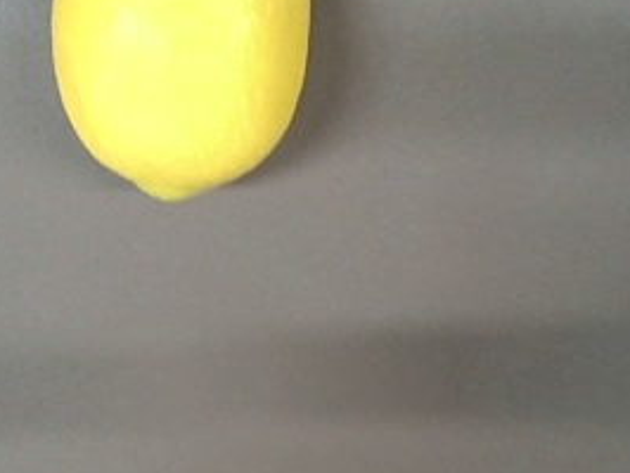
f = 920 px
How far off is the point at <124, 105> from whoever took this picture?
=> 21.3 centimeters
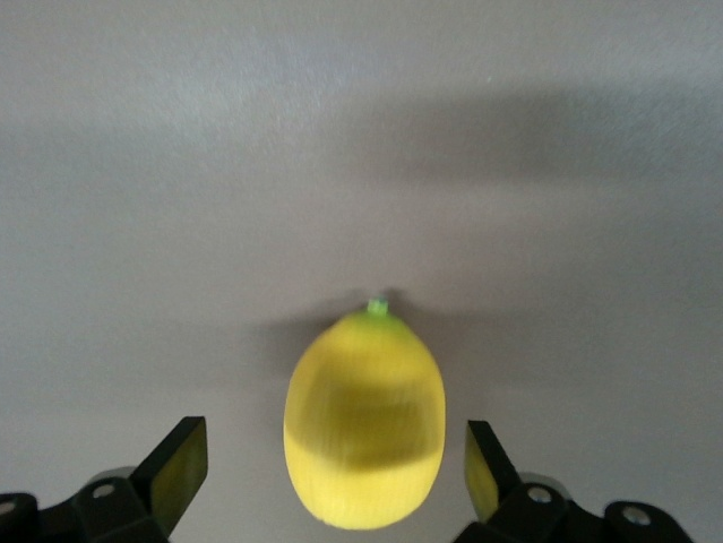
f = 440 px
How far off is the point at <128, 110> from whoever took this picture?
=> 16.8 centimeters
